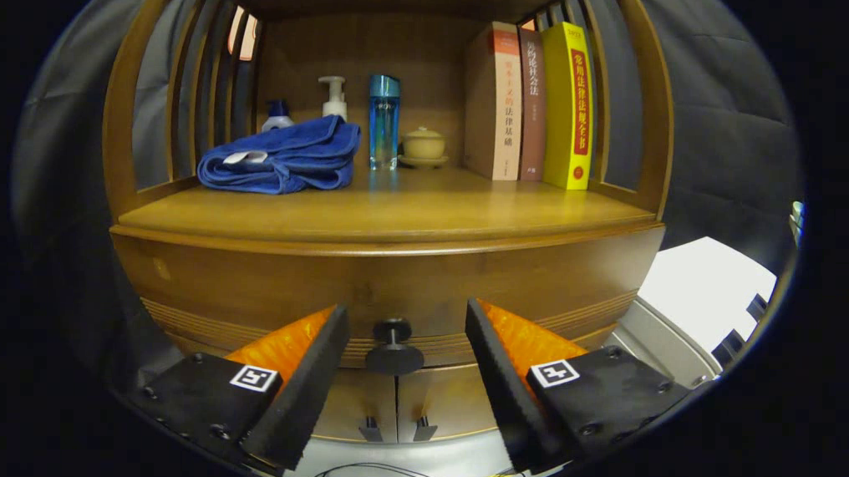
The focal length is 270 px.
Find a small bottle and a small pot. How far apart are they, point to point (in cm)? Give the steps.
Small bottle: at (384, 85), depth ≈ 42.6 cm
Small pot: at (422, 141), depth ≈ 43.8 cm
Offset in the image plane ≈ 12.9 cm
Depth offset = 43.8 − 42.6 = 1.2 cm
Straight-line distance = √(offset in the image plane² + depth offset²) = √(12.9² + 1.2²) = 13.0 cm
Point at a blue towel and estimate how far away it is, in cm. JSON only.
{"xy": [311, 148], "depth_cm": 28.9}
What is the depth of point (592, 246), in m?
0.184
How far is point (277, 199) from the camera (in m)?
0.248
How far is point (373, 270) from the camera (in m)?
0.165
